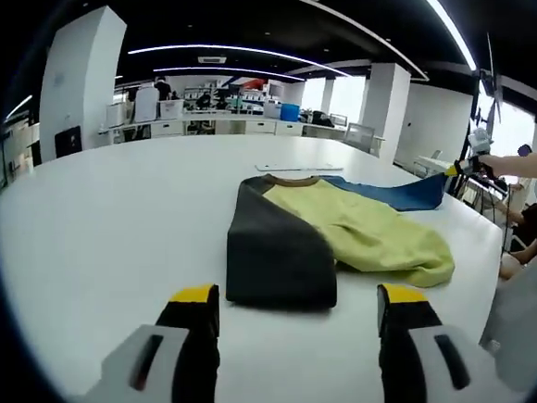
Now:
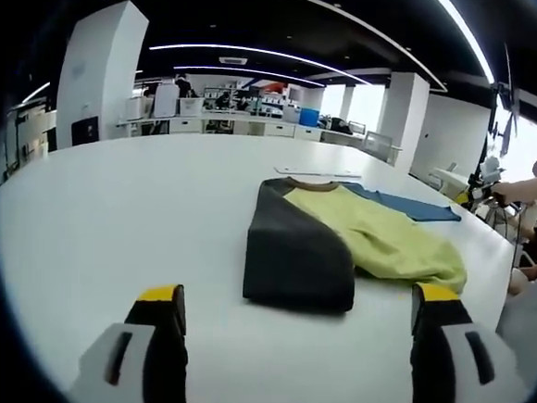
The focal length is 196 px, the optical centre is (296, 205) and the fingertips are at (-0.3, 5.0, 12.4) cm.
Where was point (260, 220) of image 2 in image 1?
[240, 222]
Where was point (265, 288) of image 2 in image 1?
[248, 290]
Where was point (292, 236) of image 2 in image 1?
[271, 236]
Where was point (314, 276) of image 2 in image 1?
[295, 275]
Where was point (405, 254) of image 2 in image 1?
[389, 245]
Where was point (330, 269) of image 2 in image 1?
[311, 267]
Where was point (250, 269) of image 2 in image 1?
[232, 272]
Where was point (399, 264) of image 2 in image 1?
[383, 256]
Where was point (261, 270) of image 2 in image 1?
[242, 272]
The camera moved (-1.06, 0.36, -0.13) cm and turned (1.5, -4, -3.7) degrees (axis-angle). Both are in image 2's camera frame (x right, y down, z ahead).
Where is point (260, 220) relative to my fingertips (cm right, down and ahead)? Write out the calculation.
Match in image 1: (240, 222)
Lens distortion: small
Corrected for the turn = (240, 222) rotated by (-1.5, 4, 3.7) degrees = (253, 224)
Parallax in x = 253 − 260 = -7 px, too small to triangulate
Estimated depth ≈ 25.6 cm
Right of the camera = (x − centre x) × depth / focal length = (260 − 296) × 25.6 / 196 = -4.7 cm
Down from the camera = (y − centre y) × depth / focal length = (220 − 205) × 25.6 / 196 = 2.0 cm
Offset = (right, down, depth) − fingertips = (-4.7, 2.0, 25.6) − (-0.3, 5.0, 12.4) = (-4.4, -3.0, 13.2) cm
Is that point where the fingertips would close? no
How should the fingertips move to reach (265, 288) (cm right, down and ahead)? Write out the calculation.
Match in image 1: (248, 290)
Lens distortion: too large to triangulate
Estimated depth ≈ 17.3 cm
Right of the camera ≈ -2.9 cm
Down from the camera ≈ 7.9 cm
Offset = (right, down, depth) − fingertips = (-2.9, 7.9, 17.3) − (-0.3, 5.0, 12.4) = (-2.6, 2.9, 4.9) cm
Is that point where the fingertips would close? no
